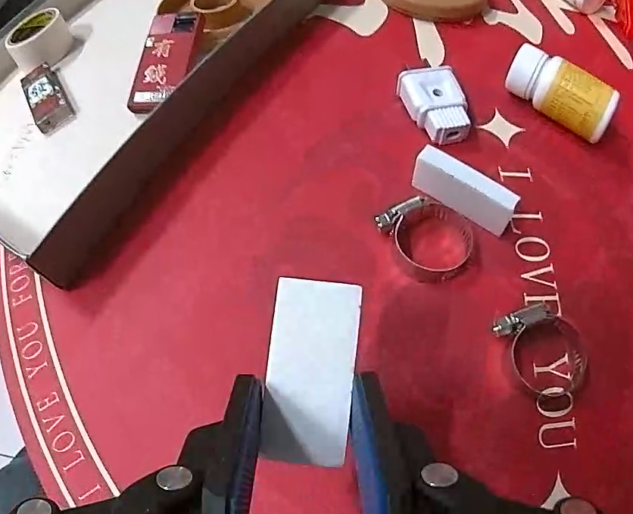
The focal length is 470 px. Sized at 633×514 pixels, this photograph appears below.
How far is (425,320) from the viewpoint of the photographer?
7.51 inches

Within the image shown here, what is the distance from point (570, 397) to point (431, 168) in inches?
4.63

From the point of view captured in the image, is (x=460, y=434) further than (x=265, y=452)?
Yes

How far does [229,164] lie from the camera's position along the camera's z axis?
232mm

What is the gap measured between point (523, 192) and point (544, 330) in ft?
0.236

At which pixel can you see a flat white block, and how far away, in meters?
(313, 369), 0.120 meters

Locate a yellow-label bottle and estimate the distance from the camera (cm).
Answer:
(562, 93), 21.1 cm

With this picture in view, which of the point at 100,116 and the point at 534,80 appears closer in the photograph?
the point at 534,80

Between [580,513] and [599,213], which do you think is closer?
[580,513]

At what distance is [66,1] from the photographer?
30.6cm

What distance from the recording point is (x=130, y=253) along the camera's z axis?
0.212 m

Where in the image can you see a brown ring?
(215, 2)

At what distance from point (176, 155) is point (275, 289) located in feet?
0.317

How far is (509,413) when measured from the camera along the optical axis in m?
0.171

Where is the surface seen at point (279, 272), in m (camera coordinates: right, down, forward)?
(-0.016, 0.007, 0.204)

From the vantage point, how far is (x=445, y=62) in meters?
0.263

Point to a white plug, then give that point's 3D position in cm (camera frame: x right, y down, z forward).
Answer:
[434, 104], at (6.1, -7.8, 22.5)

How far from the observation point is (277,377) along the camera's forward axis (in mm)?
119

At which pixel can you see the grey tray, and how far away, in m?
[66,256], 0.194 m

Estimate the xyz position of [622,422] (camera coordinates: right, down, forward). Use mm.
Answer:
(136, 71, 164)

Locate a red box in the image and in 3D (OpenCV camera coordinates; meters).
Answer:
(166, 63), at (-0.086, -0.112, 0.243)

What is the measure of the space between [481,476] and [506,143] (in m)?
0.168

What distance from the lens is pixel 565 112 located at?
21.5 centimetres
